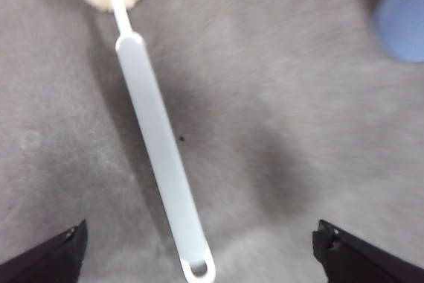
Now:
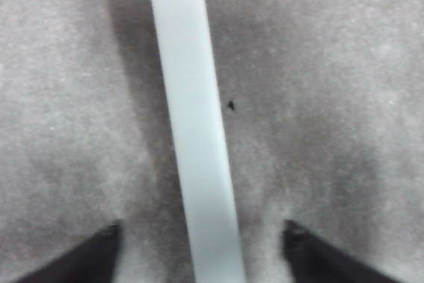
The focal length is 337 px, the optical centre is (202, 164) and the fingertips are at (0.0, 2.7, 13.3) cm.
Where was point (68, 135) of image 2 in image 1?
[85, 169]
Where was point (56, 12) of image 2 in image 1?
[69, 98]
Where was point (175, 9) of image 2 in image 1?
[141, 89]
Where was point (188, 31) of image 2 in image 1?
[151, 101]
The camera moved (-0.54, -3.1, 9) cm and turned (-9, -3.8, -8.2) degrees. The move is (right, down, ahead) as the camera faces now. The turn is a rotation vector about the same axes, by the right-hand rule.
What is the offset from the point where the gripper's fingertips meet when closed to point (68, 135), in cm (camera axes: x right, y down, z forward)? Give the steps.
In image 1: (85, 169)
Lens distortion: small
Corrected for the turn = (85, 169) rotated by (9, 3.8, 8.2) degrees = (112, 101)
Shift in x = 112 - 68 = 44 px
Pixels from centre = 112 - 202 = -90 px
Depth = (focal length * move right - pixels from centre * move ahead) / shift = (337 * (-0.54) - (-90) * 9) / 44 = (-181.98 - (-810)) / 44 = 628.02 / 44 = 14.3 cm
Right of the camera = (x - centre x) * depth / focal length = (68 - 202) * 14.3 / 337 = -5.7 cm
Down from the camera = (y - centre y) * depth / focal length = (135 - 164) * 14.3 / 337 = -1.2 cm
Offset = (right, down, depth) - fingertips = (-5.7, -1.2, 14.3) - (0.0, 2.7, 13.3) = (-5.7, -3.9, 1.0) cm
Is that point where the fingertips would close? no
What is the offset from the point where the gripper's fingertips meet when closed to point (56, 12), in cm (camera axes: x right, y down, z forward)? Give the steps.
In image 1: (69, 98)
Lens distortion: small
Corrected for the turn = (69, 98) rotated by (9, 3.8, 8.2) degrees = (103, 26)
Shift in x = 103 - 56 = 47 px
Pixels from centre = 103 - 202 = -99 px
Depth = (focal length * move right - pixels from centre * move ahead) / shift = (337 * (-0.54) - (-99) * 9) / 47 = (-181.98 - (-891)) / 47 = 709.02 / 47 = 15.1 cm
Right of the camera = (x - centre x) * depth / focal length = (56 - 202) * 15.1 / 337 = -6.5 cm
Down from the camera = (y - centre y) * depth / focal length = (12 - 164) * 15.1 / 337 = -6.8 cm
Offset = (right, down, depth) - fingertips = (-6.5, -6.8, 15.1) - (0.0, 2.7, 13.3) = (-6.5, -9.5, 1.8) cm
Is that point where the fingertips would close? no
